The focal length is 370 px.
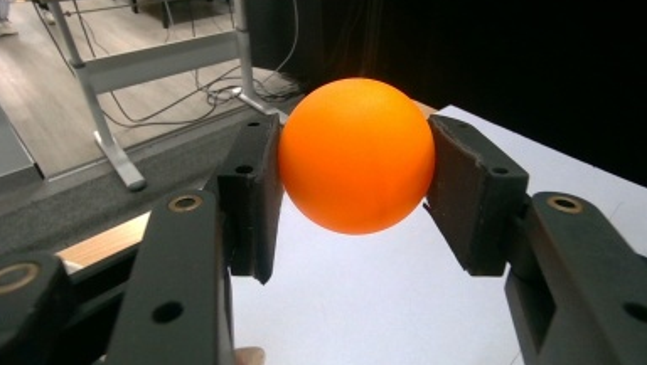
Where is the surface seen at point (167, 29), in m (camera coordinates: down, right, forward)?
(-1.380, -1.401, 3.273)

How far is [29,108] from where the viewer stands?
2.032 m

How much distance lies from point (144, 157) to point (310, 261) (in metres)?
1.550

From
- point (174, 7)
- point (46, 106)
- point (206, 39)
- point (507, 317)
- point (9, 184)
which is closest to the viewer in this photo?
point (507, 317)

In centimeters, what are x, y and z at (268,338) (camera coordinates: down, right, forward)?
(13.5, -4.7, 31.7)

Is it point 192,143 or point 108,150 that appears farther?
point 192,143

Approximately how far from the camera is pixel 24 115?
196.4cm

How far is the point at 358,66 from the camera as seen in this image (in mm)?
1793

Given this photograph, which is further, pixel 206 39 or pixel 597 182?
pixel 206 39

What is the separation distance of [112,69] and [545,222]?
5.825 ft

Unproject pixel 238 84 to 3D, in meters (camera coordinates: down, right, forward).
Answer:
(-0.631, -0.548, 2.355)

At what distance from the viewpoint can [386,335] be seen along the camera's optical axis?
0.322 m

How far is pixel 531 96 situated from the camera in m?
1.212

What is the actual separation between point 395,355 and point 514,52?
1.223m

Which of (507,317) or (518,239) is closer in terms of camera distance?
(518,239)

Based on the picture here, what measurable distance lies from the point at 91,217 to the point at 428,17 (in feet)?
4.970

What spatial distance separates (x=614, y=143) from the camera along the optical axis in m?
1.045

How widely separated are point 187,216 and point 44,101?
2.608 metres

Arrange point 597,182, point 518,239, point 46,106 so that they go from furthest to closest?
point 46,106 → point 597,182 → point 518,239

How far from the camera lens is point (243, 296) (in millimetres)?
349

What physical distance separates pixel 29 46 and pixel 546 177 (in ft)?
11.737

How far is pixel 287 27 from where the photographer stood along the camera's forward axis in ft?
6.389

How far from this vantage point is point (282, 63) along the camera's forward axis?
2.095 meters
